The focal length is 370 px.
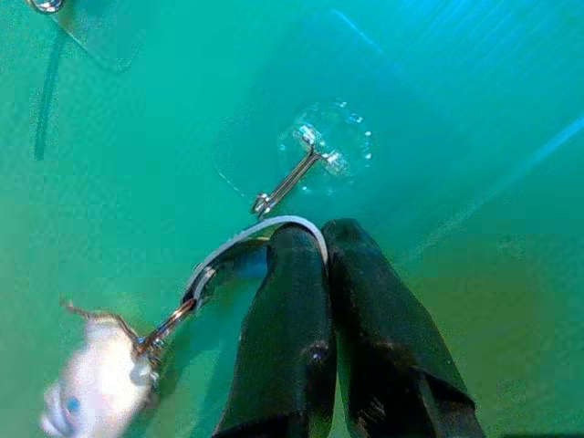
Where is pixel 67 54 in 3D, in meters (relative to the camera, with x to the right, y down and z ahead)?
(-0.070, -0.051, 0.116)

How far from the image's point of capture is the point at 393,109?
92 millimetres

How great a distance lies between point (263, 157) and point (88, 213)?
7.0 cm

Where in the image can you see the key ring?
[239, 245]

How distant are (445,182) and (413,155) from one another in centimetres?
1.1

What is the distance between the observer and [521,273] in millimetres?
95

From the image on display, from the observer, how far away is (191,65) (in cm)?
10.4

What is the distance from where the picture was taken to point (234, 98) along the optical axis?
103mm

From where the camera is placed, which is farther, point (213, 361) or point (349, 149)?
point (213, 361)

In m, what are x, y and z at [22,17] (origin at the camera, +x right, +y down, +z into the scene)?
(-0.085, -0.063, 0.116)

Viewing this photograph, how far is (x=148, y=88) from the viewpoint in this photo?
0.363ft

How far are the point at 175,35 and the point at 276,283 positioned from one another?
7.8 cm

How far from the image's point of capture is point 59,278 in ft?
0.459

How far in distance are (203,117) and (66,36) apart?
0.172 feet

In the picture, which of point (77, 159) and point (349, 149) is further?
point (77, 159)

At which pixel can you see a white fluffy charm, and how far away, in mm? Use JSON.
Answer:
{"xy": [96, 388], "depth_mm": 127}

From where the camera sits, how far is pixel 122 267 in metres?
0.129

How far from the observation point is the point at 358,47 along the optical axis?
0.091 metres
